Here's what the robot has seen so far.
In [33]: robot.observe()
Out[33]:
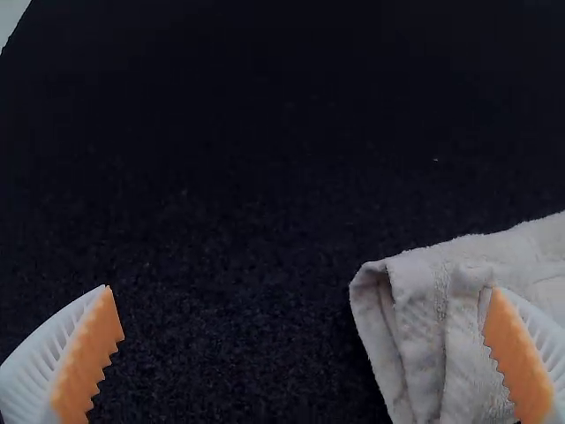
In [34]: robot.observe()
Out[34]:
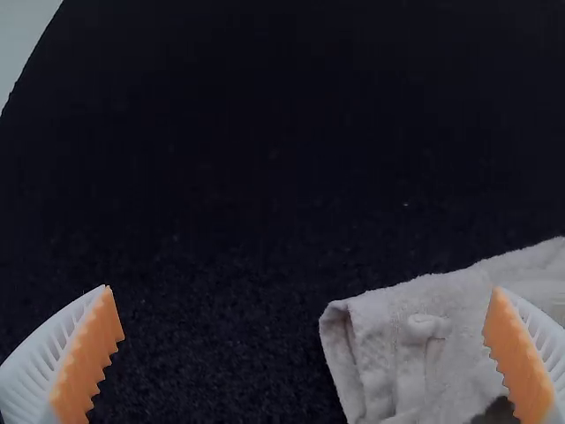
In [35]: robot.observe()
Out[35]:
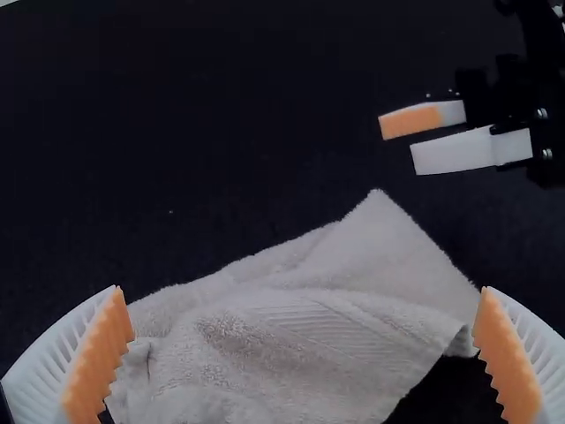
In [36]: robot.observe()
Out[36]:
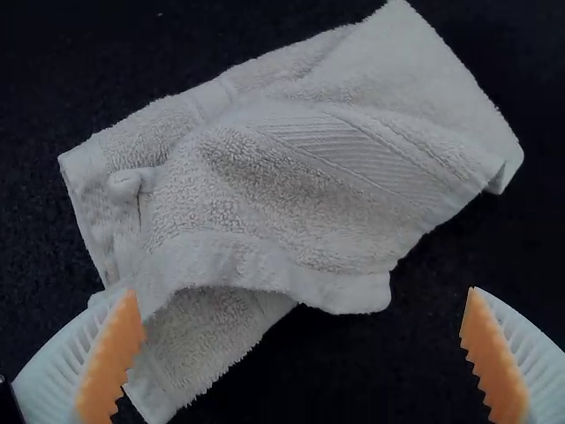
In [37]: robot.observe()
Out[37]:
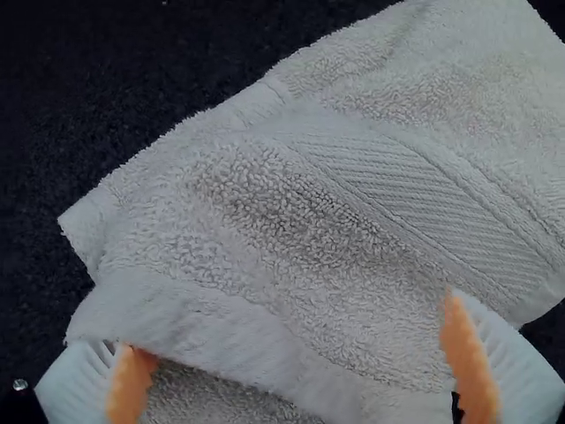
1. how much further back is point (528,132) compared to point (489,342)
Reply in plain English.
The depth of point (528,132) exceeds that of point (489,342) by 0.063 meters.
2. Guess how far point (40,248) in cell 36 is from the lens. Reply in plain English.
The estimated depth of point (40,248) in cell 36 from the camera is 0.202 meters.
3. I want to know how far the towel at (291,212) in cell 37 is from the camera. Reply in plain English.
Looking through the camera, the towel at (291,212) in cell 37 is about 0.136 meters away.
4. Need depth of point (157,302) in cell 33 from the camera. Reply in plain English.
From the look of it, point (157,302) in cell 33 is 0.205 meters from the camera.
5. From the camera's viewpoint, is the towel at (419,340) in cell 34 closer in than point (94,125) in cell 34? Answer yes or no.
Yes
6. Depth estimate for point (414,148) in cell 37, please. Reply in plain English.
In camera coordinates, point (414,148) in cell 37 has a depth of 0.139 meters.
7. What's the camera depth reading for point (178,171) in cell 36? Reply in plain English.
The distance between the lens and point (178,171) in cell 36 is 0.157 meters.
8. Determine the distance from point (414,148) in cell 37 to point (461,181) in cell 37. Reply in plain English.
Between point (414,148) in cell 37 and point (461,181) in cell 37, the distance is 0.017 meters.
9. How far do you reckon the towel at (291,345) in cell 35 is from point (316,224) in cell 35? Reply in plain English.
Between the towel at (291,345) in cell 35 and point (316,224) in cell 35, the distance is 0.134 meters.
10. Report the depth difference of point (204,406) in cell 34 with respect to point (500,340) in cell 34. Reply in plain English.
The distance from the camera to point (204,406) in cell 34 minus the distance to point (500,340) in cell 34 comes out to 0.105 meters.
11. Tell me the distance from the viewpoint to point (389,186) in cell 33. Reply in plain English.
The estimated depth of point (389,186) in cell 33 from the camera is 0.263 meters.
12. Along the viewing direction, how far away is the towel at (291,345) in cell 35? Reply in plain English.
The distance from the camera to the towel at (291,345) in cell 35 comes out to 0.205 meters.
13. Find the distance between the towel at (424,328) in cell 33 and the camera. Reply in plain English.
Measured from the camera, the towel at (424,328) in cell 33 is 0.178 meters away.
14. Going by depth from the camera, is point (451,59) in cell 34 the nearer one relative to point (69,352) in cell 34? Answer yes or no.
No
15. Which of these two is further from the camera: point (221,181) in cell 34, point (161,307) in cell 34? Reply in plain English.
In terms of distance to the camera, between point (221,181) in cell 34 and point (161,307) in cell 34 the larger belongs to point (221,181) in cell 34.
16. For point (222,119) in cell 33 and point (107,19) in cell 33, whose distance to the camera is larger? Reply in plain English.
Measured from the camera, the farther of point (222,119) in cell 33 and point (107,19) in cell 33 is point (107,19) in cell 33.
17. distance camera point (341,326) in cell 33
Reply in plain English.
The z-distance from the camera to point (341,326) in cell 33 is 0.207 meters.
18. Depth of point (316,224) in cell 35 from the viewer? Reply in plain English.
From the look of it, point (316,224) in cell 35 is 0.328 meters from the camera.
